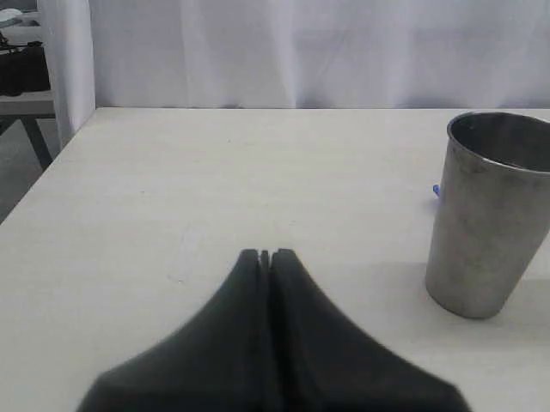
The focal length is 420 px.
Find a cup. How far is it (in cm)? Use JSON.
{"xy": [491, 215], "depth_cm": 27.3}
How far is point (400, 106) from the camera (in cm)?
68.9
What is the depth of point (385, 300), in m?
0.347
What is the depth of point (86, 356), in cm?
30.5
